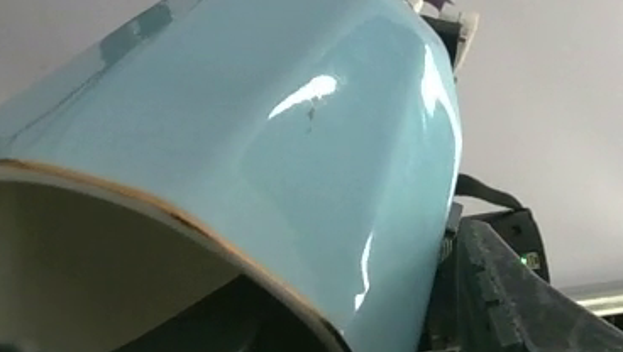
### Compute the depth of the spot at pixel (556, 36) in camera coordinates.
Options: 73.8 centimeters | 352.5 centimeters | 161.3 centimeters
73.8 centimeters

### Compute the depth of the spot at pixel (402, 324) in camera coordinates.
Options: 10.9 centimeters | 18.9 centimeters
10.9 centimeters

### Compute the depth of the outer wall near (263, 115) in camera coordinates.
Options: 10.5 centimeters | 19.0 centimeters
10.5 centimeters

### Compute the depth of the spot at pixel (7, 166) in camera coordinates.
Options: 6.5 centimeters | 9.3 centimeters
9.3 centimeters

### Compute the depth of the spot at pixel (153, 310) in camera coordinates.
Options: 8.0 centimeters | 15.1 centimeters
15.1 centimeters

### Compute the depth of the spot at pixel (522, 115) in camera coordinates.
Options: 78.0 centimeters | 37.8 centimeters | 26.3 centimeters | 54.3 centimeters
78.0 centimeters

